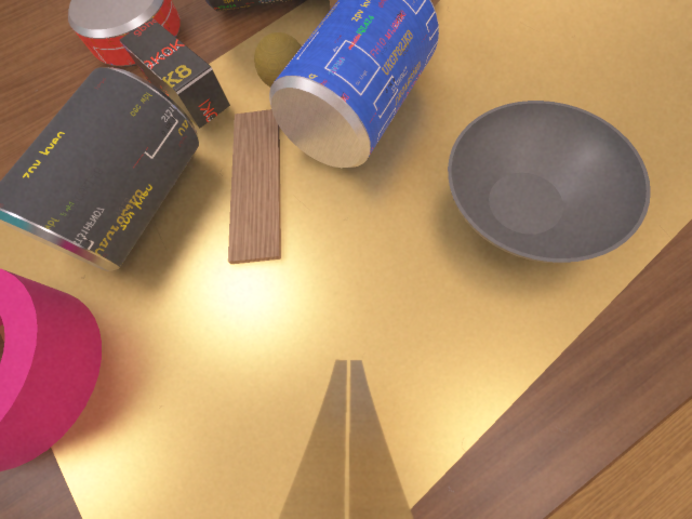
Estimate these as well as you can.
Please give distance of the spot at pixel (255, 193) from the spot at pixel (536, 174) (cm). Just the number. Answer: 19
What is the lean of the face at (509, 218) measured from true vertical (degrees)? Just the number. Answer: 90
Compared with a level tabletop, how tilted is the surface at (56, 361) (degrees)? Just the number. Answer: 90
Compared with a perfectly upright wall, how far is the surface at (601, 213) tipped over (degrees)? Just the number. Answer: 47
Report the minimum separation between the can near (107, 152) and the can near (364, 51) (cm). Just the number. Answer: 5
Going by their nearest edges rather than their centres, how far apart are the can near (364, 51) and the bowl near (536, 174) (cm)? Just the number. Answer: 4
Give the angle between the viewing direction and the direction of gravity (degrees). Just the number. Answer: 23
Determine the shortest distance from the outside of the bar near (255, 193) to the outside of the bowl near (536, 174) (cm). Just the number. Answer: 11
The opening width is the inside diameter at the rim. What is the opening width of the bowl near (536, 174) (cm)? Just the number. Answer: 11
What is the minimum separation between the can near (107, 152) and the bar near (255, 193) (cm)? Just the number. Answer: 2
